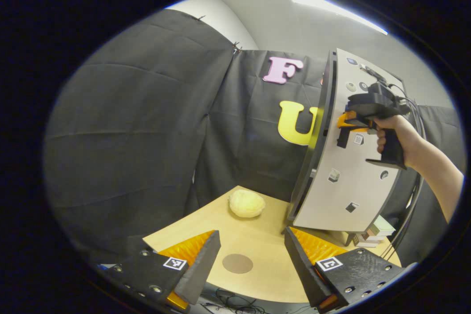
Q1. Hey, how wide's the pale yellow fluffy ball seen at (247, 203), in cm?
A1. 18.9 cm

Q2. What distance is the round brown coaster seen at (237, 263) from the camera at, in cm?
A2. 37.5 cm

